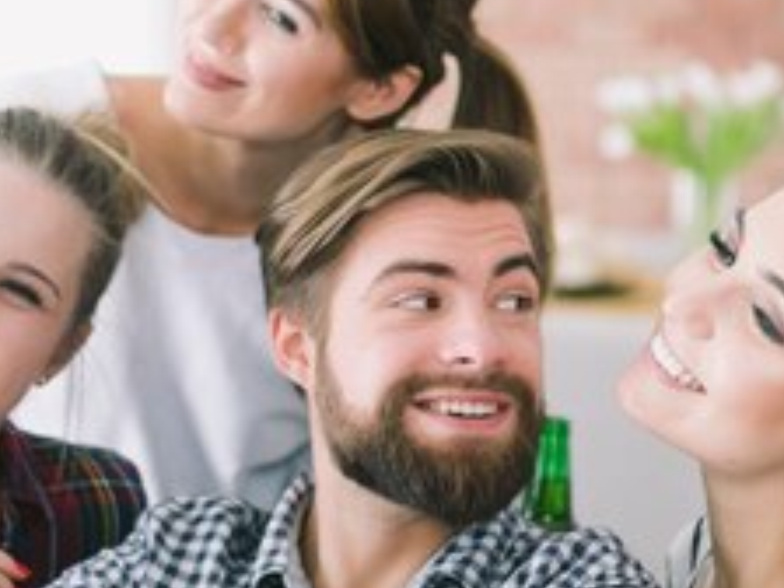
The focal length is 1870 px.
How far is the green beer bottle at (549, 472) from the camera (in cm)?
187.2
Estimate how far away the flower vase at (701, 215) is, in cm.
452.0
